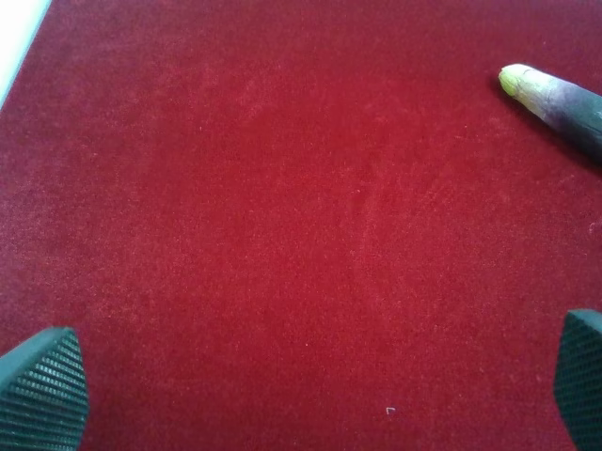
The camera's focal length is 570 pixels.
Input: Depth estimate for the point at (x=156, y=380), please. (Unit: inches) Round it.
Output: It's roughly 14 in from the lens.
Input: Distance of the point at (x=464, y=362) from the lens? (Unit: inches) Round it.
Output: The point at (x=464, y=362) sits about 15 in away.
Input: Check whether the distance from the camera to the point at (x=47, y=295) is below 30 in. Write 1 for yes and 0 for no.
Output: 1
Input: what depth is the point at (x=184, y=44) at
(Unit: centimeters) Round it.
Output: 53 cm from the camera.
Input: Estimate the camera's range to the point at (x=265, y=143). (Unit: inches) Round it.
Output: 19 in.
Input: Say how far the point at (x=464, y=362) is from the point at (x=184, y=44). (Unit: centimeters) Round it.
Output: They're about 37 cm apart.
